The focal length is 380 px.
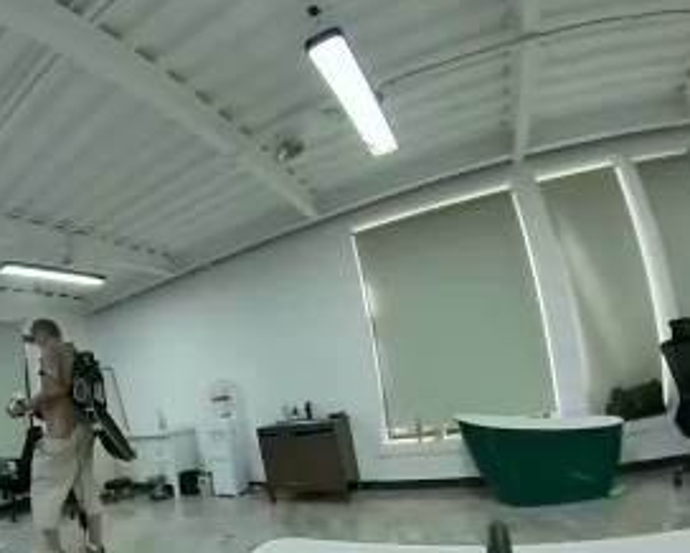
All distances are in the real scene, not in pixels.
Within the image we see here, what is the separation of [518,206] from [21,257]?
4824 millimetres

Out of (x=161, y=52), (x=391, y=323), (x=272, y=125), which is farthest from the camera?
(x=391, y=323)

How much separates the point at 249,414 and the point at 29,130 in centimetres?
327.9

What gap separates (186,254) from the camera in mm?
4177

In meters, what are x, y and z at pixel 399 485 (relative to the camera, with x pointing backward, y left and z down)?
(-3.343, -0.606, 1.876)

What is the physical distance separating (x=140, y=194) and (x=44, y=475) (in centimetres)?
233.7

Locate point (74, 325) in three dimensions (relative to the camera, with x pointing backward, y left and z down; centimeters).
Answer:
(-433.8, 363.1, 53.8)

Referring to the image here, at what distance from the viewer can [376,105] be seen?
2.249 meters

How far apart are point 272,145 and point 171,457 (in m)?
3.329

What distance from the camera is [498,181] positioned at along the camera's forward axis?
369.7cm

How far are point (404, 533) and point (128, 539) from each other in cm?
213.2

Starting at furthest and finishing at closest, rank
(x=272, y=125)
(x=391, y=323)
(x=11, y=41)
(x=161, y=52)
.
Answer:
(x=391, y=323), (x=272, y=125), (x=161, y=52), (x=11, y=41)

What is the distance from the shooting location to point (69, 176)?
2352 mm

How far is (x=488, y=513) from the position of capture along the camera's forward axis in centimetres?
250.8

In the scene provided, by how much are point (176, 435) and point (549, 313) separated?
153.50 inches

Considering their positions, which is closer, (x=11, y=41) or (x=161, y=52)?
(x=11, y=41)

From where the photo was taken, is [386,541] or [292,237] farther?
[292,237]

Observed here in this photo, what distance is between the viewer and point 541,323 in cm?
342.8

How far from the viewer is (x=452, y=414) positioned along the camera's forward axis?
3433 millimetres

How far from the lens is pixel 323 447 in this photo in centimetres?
315.9

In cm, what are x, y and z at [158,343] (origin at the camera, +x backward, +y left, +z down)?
(-428.2, 225.5, 77.4)

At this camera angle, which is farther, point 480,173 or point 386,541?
point 480,173

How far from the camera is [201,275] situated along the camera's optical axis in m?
4.291
